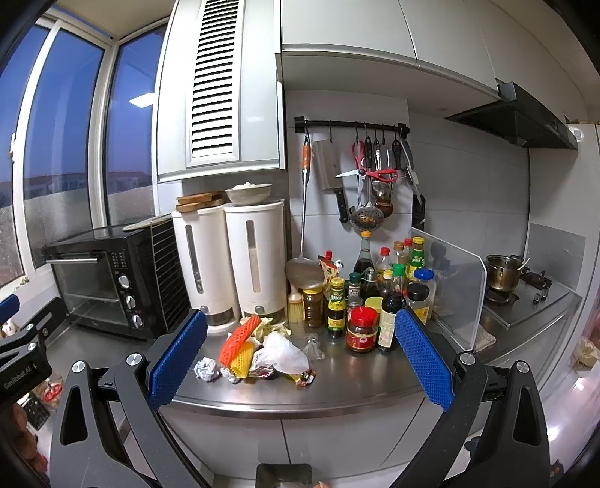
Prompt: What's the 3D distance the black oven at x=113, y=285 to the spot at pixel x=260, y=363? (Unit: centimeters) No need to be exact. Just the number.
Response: 50

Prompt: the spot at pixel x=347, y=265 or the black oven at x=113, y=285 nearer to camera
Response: black oven at x=113, y=285

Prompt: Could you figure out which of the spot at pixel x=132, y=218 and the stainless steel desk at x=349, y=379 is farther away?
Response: spot at pixel x=132, y=218

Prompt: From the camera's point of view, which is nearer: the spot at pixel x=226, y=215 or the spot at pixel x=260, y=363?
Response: spot at pixel x=260, y=363

